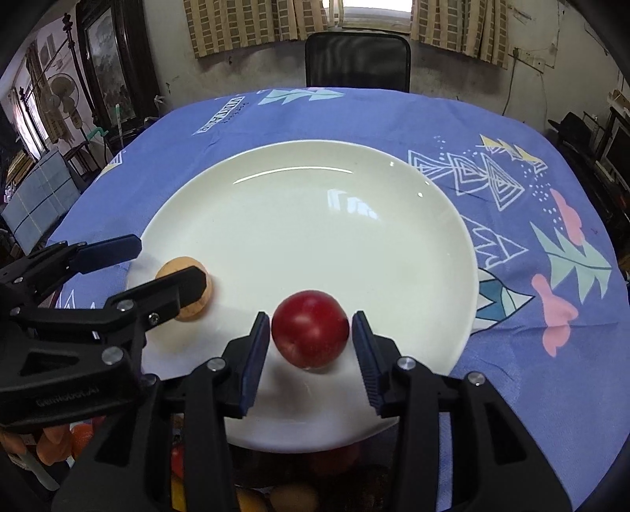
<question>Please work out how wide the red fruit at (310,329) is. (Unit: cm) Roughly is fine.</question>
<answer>Approx. 4 cm.</answer>
